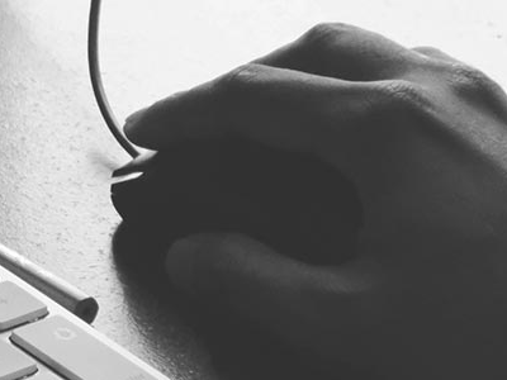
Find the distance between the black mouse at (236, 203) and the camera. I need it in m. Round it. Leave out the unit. 0.71
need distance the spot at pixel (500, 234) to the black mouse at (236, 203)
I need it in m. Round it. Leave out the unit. 0.07
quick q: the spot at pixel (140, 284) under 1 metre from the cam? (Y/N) Y
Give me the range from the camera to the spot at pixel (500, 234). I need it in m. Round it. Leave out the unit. 0.68
